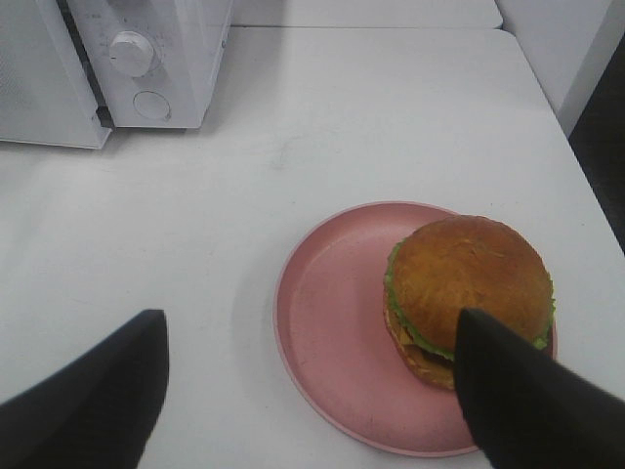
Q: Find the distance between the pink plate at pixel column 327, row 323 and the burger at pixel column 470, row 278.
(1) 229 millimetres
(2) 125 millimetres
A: 2
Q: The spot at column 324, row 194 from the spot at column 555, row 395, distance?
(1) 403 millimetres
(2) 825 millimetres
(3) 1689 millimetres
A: 1
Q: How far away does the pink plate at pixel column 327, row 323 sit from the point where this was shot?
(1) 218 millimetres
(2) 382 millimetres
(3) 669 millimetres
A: 2
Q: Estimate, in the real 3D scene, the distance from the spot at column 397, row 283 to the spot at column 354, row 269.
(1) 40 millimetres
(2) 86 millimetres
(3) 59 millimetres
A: 2
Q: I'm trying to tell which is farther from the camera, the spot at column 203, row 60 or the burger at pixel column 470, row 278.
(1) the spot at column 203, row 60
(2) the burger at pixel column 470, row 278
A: 1
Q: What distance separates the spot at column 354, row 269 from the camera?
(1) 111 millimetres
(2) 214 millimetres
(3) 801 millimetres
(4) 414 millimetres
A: 4
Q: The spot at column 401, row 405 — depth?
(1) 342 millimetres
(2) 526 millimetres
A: 1
